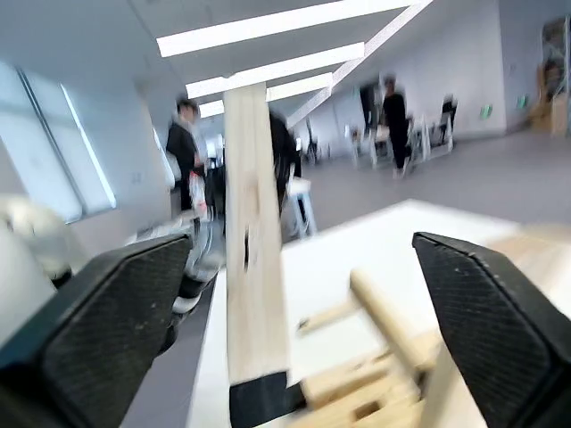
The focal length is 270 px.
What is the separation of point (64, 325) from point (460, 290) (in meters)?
0.091

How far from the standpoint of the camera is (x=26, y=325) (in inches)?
2.04

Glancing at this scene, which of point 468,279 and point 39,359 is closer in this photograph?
point 39,359

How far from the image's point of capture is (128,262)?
0.221ft

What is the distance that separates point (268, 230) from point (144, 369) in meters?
0.132

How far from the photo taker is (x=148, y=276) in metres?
0.075

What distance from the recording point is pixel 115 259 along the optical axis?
6.7 cm

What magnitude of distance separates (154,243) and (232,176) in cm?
12.6

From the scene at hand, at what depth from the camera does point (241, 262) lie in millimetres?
193

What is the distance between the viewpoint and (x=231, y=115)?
0.211m

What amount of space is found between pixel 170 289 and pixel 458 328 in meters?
0.084

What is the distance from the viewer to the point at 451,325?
0.252 ft

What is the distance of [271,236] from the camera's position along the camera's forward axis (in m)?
0.197

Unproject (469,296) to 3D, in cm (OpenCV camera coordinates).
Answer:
(4.3, 1.8, 6.9)

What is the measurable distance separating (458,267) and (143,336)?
3.38 inches

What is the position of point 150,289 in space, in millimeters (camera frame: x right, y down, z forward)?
(-41, 18, 75)

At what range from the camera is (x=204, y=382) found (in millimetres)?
439

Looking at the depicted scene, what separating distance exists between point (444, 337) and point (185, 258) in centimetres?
8.6

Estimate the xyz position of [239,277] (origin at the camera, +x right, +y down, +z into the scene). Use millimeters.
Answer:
(-42, 37, 193)
